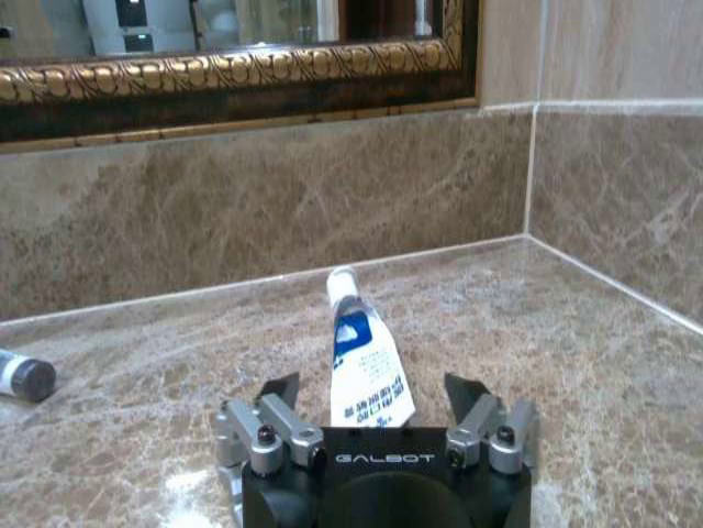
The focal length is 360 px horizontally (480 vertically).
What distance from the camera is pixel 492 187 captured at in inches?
17.31

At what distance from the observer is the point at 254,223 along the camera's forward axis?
391 millimetres

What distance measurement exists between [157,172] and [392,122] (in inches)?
9.75

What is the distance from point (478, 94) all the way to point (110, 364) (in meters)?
0.42

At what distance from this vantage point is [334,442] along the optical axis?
0.464 feet

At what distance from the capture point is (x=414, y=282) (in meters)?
0.38

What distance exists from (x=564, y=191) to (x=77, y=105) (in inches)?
19.36

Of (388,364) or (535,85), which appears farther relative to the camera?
(535,85)

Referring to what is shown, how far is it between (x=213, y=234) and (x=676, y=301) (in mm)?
424

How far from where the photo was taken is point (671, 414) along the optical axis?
21.1 cm

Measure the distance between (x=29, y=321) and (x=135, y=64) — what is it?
0.735ft

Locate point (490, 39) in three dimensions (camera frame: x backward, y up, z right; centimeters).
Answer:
(-41.0, 20.1, 15.8)

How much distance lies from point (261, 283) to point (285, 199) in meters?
0.07

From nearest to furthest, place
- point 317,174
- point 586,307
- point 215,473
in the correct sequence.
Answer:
point 215,473, point 586,307, point 317,174

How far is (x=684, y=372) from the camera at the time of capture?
0.779ft

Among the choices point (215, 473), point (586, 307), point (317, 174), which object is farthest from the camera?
point (317, 174)

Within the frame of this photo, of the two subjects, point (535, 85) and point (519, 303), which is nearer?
point (519, 303)

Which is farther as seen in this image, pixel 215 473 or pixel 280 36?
pixel 280 36

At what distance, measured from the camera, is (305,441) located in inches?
5.27

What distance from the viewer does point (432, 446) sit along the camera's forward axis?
13.7 cm

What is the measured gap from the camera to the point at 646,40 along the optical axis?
30.7cm

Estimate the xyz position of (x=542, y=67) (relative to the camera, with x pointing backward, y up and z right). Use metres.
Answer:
(-0.428, 0.184, 0.227)

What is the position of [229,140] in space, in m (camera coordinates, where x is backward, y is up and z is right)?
(-0.367, 0.101, -0.127)
